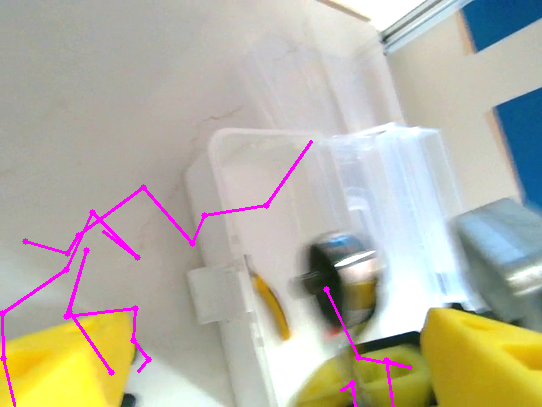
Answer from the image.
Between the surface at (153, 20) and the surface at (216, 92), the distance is 9.6 centimetres.
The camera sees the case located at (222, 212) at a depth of 26.9 centimetres.
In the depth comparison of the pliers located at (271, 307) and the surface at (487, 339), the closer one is the surface at (487, 339).
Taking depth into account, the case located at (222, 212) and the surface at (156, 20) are 23.2 centimetres apart.
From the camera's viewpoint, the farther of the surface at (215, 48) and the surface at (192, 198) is the surface at (215, 48).
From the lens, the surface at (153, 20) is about 34.9 centimetres away.
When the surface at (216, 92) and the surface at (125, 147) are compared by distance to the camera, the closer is the surface at (125, 147).
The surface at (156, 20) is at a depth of 35.1 centimetres.
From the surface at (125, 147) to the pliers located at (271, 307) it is 21.0 centimetres.
